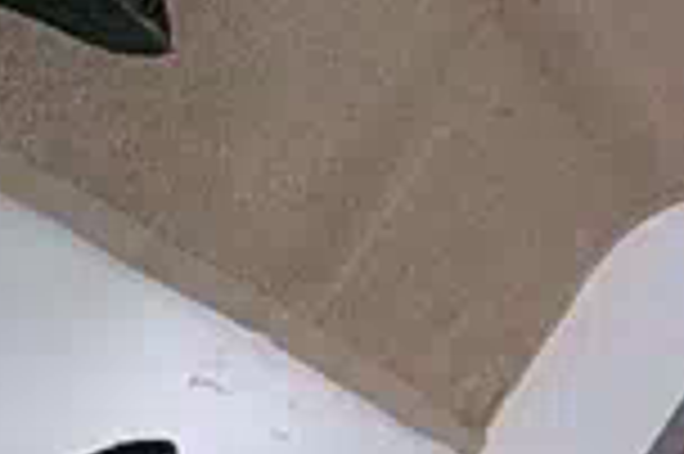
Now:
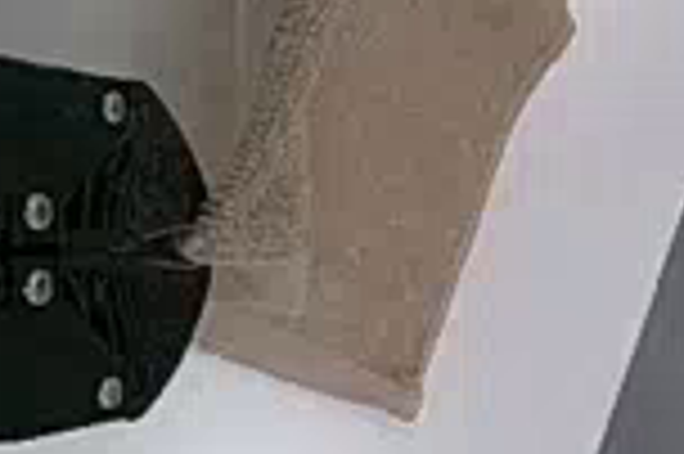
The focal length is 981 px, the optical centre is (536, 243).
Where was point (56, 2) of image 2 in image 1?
[306, 131]
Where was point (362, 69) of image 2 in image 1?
[516, 194]
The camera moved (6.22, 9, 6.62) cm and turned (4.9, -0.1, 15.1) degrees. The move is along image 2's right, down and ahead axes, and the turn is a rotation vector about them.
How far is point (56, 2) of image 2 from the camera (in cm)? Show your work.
In image 1: (306, 131)
Lens distortion: small
Without the rotation = (306, 131) rotated by (-4.9, 0.1, -15.1) degrees = (298, 278)
Disparity in y = 278 - 2 = 276 px
Pixels from centre = 278 - 243 = 35 px
Depth = (focal length × move down - pixels from centre × move ahead) / disparity = (981 × 9 - 35 × 6.62) / 276 = (8829 - 231.7) / 276 = 8597.3 / 276 = 31.1 cm
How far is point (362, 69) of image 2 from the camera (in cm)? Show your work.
In image 1: (516, 194)
Lens distortion: small
Without the rotation = (516, 194) rotated by (-4.9, 0.1, -15.1) degrees = (517, 284)
Disparity in y = 284 - 69 = 215 px
Pixels from centre = 284 - 243 = 41 px
Depth = (focal length × move down - pixels from centre × move ahead) / disparity = (981 × 9 - 41 × 6.62) / 215 = (8829 - 271.42) / 215 = 8557.58 / 215 = 39.8 cm
